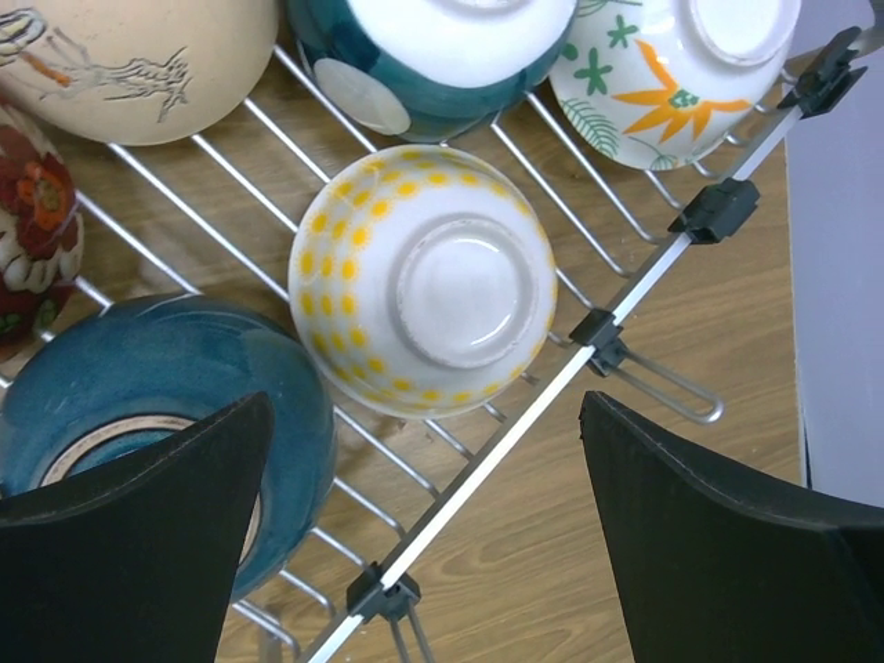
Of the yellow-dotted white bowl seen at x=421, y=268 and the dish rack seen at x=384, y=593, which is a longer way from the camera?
I'd go with the dish rack.
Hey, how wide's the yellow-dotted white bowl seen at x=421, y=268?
The yellow-dotted white bowl seen at x=421, y=268: about 10.8 cm.
